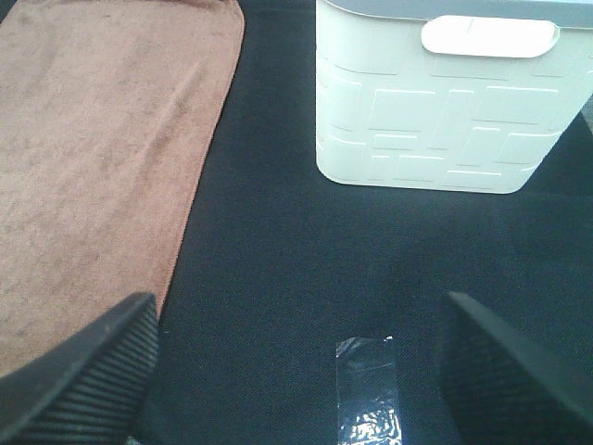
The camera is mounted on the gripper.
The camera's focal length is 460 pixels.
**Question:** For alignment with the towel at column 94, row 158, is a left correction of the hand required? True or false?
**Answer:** True

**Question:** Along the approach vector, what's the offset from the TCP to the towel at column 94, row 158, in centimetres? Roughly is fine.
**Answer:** About 37 centimetres

